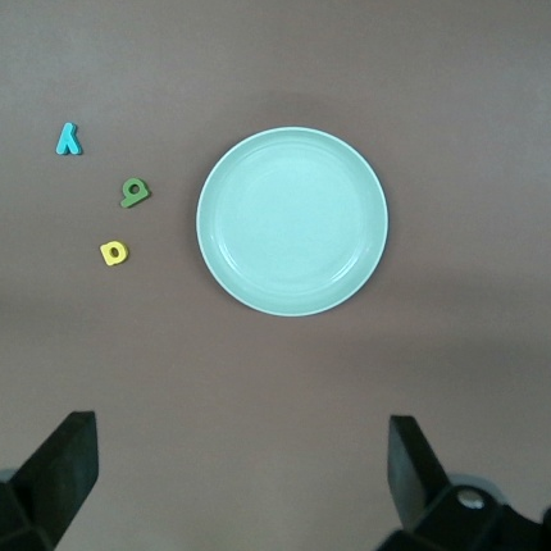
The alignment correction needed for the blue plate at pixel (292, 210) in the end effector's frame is 3 centimetres right and 5 centimetres up.
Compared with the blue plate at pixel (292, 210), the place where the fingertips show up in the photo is lower.
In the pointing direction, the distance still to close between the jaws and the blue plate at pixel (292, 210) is 38 centimetres.
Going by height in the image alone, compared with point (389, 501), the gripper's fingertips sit higher.
